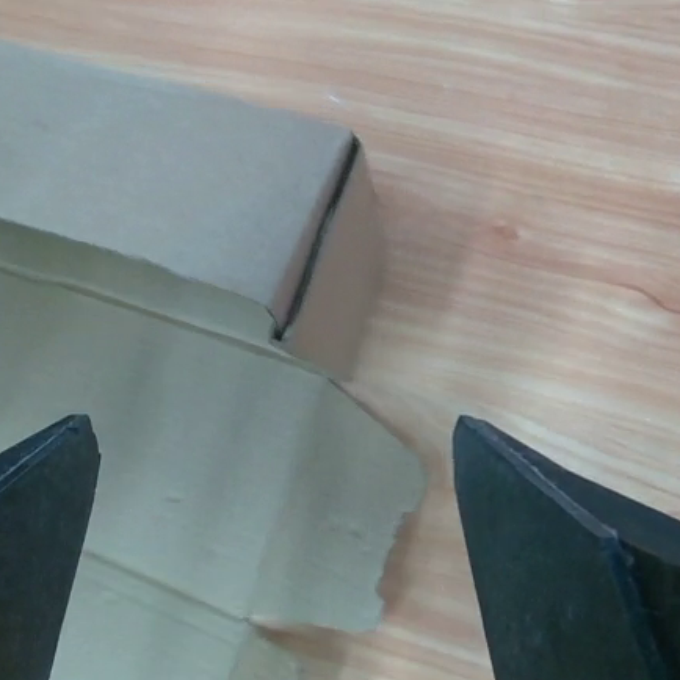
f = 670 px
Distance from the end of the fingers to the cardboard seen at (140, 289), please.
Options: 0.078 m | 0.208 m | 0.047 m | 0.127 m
0.127 m
